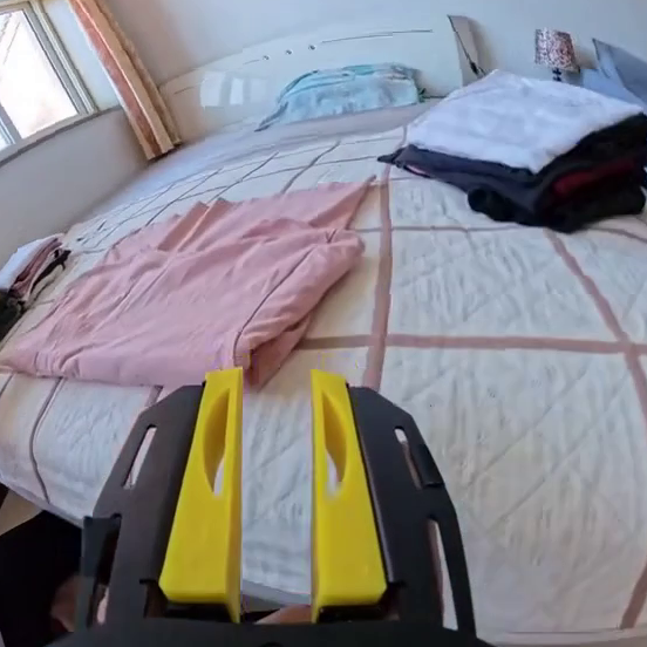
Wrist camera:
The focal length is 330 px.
Which one is closer up, the spot at <290, 460> or the spot at <394, 244>?
Answer: The spot at <290, 460>.
Depth reading at the spot at <509, 168> (metres)?
Answer: 0.298 m.
Depth estimate for the spot at <402, 516>, please. (Unit: metres)
Answer: 0.066 m.
How far away does the spot at <359, 310> sit from the point where this was shot (metres)?
Answer: 0.245 m.
Find the depth of the spot at <28, 344>. (Unit: metres)
Answer: 0.315 m.
